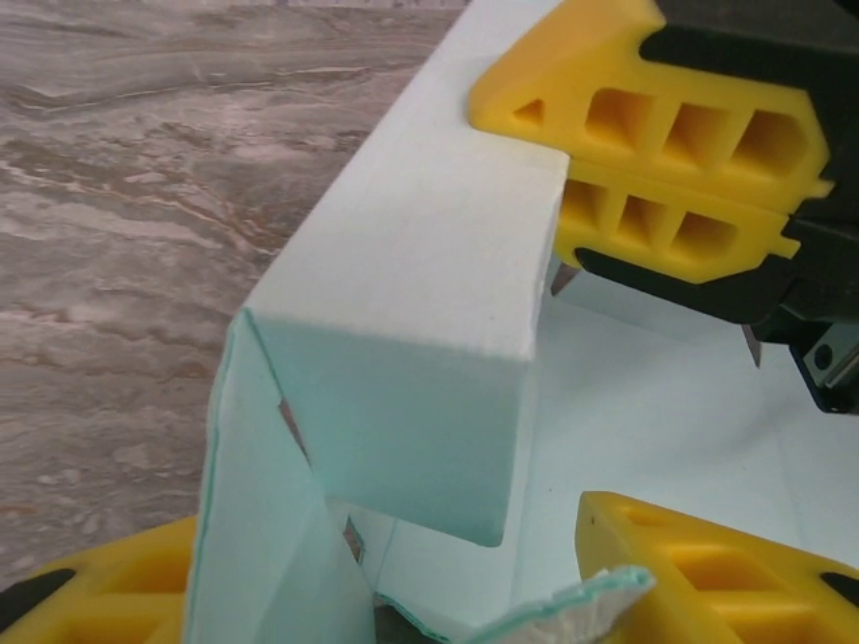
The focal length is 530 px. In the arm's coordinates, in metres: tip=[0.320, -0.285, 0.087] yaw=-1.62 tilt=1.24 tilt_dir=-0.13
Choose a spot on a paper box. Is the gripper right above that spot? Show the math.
Paper box: at (401, 336)
Spot straight below the gripper: (443, 520)
Error right in the image ≈ -0.015 m
Error up in the image ≈ 0.004 m
Image right, in the arm's axes = (cos(yaw), sin(yaw)) = (cos(-1.62), sin(-1.62)) = (-0.049, -0.999)
Image up, in the arm's axes = (-sin(yaw), cos(yaw)) = (0.999, -0.049)
Move = error right × image right + error up × image up = -0.015 × (-0.049, -0.999) + 0.004 × (0.999, -0.049) = (0.005, 0.015) m
New position = tip + move = (0.320, -0.285) + (0.005, 0.015) = (0.325, -0.270) m
Distance to move = √(0.005² + 0.015²) = 0.016 m
Lined up (within 0.02 m)? 0.016 < 0.02, so yes
